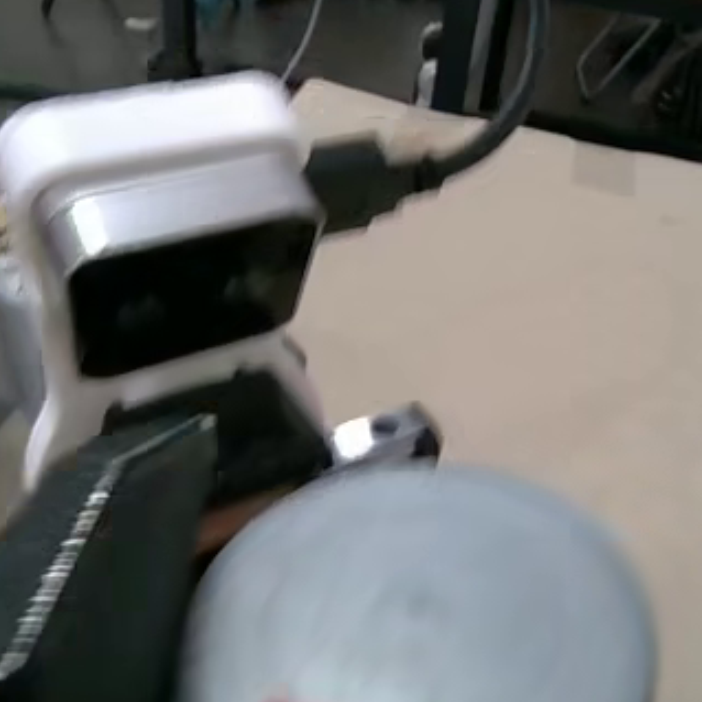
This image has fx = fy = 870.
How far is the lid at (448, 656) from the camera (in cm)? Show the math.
Actual size ≈ 4.6 cm
Endpoints: (191, 605), (653, 697)
Apparent size = √((653 − 191)² + (697 − 605)²) = 471 px
Depth = focal length × actual size / apparent size = 870 × 4.6 / 471 = 8.5 cm
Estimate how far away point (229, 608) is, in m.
0.085
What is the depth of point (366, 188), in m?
0.171
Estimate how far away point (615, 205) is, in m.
0.564
